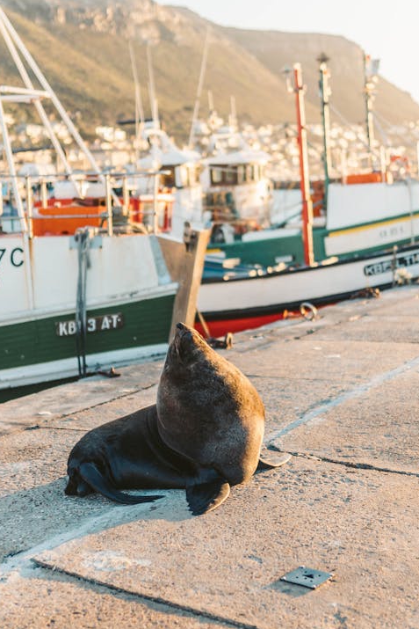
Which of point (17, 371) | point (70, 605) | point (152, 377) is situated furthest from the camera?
point (17, 371)

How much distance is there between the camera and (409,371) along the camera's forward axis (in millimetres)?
7462

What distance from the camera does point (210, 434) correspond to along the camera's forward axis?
4423mm

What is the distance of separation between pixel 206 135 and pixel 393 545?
34936 millimetres

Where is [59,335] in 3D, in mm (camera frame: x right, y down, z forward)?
(-1740, 244, 9601)

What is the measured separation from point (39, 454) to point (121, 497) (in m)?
1.21

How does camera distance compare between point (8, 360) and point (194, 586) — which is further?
point (8, 360)

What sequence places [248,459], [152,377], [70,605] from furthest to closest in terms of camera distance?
[152,377], [248,459], [70,605]

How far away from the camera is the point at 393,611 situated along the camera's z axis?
3164mm

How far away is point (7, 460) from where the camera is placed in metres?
5.38

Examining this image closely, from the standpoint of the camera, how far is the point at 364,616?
315cm

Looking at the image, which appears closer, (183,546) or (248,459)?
(183,546)

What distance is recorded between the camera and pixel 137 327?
10.0 meters

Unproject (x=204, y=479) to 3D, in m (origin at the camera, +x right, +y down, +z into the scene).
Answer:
(-0.03, 0.88, 4.44)

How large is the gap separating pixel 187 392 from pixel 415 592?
164 centimetres

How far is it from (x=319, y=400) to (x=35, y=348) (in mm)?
4134

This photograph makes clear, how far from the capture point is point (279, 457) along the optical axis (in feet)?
16.5

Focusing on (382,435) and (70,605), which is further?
(382,435)

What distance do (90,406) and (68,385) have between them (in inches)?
46.6

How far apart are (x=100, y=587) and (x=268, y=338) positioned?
6924mm

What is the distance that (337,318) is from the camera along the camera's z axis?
11.6m

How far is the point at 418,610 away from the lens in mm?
3164

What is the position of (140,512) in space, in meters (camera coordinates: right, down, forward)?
(-0.36, 1.02, 4.30)
